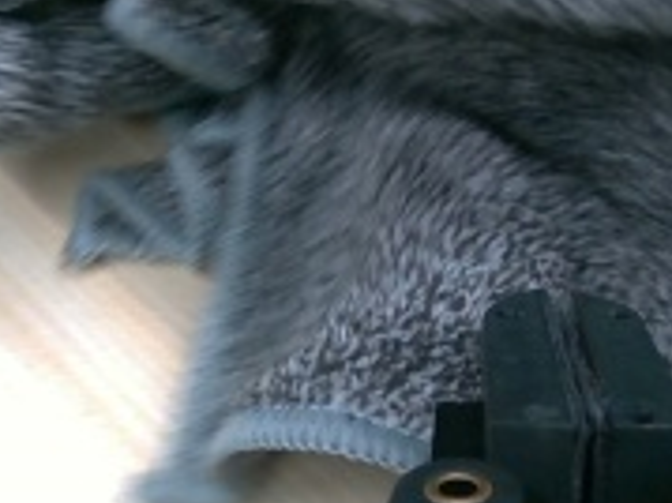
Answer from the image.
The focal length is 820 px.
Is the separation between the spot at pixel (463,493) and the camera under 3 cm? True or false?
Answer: false
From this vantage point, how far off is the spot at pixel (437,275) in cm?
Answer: 10.3 cm
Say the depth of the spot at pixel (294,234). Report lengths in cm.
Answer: 13.8 cm
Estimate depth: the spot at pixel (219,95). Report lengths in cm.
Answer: 17.1 cm
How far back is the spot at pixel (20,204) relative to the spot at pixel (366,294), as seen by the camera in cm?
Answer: 7.8 cm
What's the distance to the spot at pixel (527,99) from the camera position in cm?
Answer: 12.5 cm
